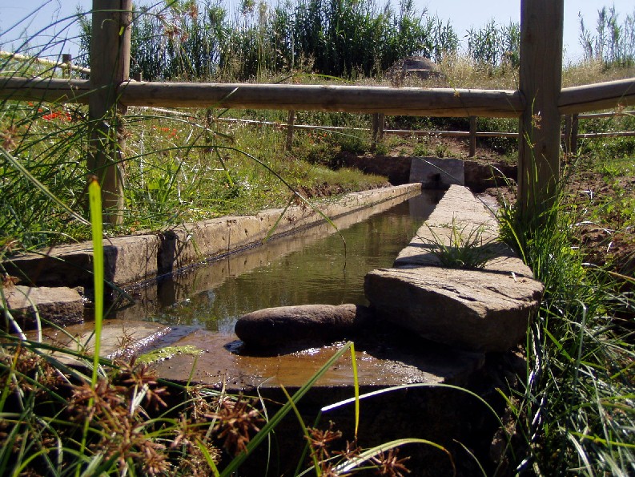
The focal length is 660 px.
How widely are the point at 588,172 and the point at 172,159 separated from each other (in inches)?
104

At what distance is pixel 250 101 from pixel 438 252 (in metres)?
1.30

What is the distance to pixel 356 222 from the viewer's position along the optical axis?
6484 millimetres

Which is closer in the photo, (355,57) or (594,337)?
(594,337)

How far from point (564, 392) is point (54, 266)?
2.10m

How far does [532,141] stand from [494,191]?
23.3 feet

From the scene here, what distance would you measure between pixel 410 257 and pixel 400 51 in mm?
19122

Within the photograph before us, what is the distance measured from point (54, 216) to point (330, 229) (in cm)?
331

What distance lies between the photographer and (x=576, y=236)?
3.49 m

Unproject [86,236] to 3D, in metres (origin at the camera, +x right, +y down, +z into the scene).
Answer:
(-1.11, -0.01, 3.20)

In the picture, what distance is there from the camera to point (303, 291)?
3283 mm

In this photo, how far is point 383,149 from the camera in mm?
13679

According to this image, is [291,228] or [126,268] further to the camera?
[291,228]

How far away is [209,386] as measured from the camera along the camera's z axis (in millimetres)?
1810

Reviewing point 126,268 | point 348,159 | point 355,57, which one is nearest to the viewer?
point 126,268

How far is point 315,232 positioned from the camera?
5707 millimetres

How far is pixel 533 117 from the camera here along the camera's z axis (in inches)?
125

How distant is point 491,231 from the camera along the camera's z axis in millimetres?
3913

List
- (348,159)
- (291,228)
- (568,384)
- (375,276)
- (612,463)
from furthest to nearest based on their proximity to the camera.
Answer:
1. (348,159)
2. (291,228)
3. (375,276)
4. (568,384)
5. (612,463)

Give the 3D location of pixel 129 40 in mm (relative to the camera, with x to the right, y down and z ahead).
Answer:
(-982, -1033, 3460)

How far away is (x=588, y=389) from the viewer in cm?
196

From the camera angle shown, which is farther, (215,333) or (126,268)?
(126,268)

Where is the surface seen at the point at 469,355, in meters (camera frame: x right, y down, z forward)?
(0.49, 0.38, 2.13)
